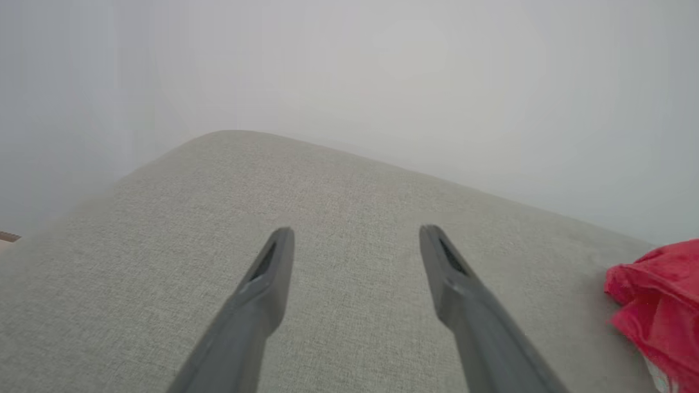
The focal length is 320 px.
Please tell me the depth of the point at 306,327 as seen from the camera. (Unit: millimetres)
235 millimetres.
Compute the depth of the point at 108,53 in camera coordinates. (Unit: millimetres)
639 millimetres.
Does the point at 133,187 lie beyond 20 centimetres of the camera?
Yes.
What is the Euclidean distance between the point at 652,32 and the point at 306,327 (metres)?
0.708 metres.
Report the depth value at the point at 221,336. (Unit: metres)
0.064 metres.
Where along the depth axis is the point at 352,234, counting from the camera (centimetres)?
32.1 centimetres.
